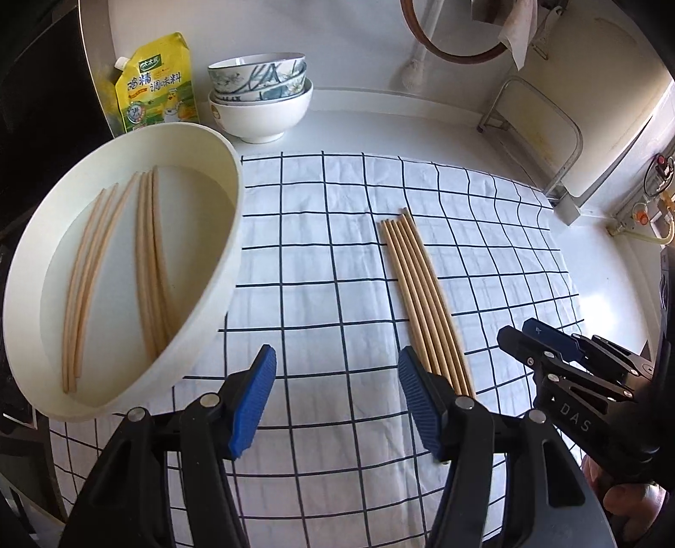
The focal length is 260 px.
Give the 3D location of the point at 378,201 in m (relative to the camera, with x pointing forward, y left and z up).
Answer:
(0.280, -0.045, 0.080)

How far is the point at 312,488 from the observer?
0.473 ft

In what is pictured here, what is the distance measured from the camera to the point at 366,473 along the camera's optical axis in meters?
0.15

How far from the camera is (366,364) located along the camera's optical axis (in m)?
0.20

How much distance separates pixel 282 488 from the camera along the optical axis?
141 millimetres

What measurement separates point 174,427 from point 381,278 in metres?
0.20

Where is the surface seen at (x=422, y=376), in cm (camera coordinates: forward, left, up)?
(9.0, -3.2, -3.9)

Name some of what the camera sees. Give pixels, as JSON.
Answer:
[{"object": "large white basin", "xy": [209, 279]}, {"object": "yellow seasoning pouch", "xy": [156, 85]}]

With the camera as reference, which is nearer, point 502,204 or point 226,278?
point 226,278

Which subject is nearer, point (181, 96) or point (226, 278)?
point (226, 278)

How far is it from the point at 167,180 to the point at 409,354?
0.939 feet

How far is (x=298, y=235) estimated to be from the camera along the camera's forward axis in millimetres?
245

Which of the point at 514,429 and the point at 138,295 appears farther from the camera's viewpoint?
the point at 138,295

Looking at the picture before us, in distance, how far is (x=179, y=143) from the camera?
216 millimetres

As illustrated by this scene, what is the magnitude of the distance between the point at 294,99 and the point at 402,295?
0.801 feet

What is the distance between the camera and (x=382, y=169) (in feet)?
0.94

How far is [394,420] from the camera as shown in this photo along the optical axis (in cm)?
17.8

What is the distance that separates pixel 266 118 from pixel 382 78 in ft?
0.78
